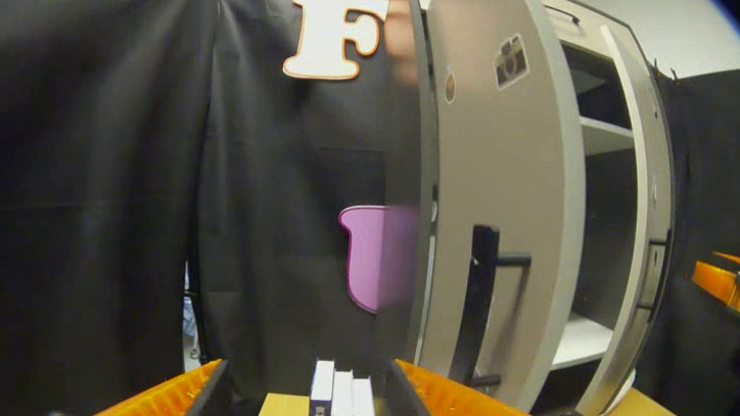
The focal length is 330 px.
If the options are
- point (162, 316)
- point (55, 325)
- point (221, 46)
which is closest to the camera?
point (55, 325)

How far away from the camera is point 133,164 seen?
1.299ft

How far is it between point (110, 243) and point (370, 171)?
546 mm

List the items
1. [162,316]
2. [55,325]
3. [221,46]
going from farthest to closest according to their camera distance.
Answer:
[221,46]
[162,316]
[55,325]

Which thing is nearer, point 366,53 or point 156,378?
point 156,378

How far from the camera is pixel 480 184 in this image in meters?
0.267

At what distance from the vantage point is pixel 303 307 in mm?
725

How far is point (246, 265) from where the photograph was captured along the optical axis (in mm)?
681

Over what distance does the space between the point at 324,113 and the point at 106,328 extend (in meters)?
0.642

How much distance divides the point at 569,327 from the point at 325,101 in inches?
31.13

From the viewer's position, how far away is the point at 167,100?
474mm

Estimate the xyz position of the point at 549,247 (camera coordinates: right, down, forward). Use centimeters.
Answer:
(10.1, 2.3, 16.1)

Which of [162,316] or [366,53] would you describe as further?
[366,53]

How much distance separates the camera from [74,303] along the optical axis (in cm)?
26.9

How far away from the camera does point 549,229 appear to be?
0.164 meters

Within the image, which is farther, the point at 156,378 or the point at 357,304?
the point at 357,304

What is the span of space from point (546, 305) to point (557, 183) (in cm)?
7.3

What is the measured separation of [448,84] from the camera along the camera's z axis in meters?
0.343

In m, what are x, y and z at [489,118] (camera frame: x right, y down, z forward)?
(0.099, -0.082, 0.246)

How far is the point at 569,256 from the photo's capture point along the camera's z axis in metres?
0.148

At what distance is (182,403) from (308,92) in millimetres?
724

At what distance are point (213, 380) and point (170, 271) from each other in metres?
0.504

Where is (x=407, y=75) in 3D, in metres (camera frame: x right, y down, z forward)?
(0.063, -0.225, 0.453)
